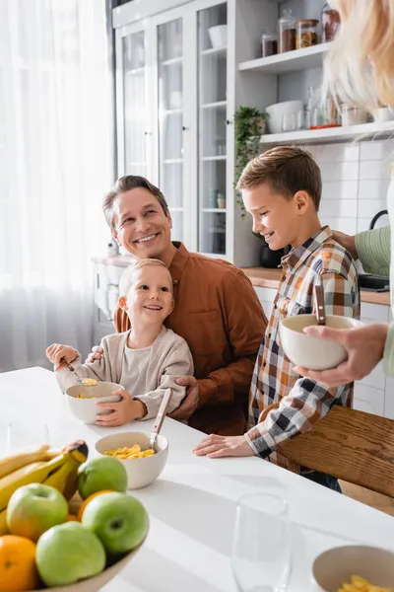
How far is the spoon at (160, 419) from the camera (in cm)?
117.9
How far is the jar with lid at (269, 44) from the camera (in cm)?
337.9
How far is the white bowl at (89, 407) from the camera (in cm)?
138.8
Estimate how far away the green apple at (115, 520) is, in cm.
67.2
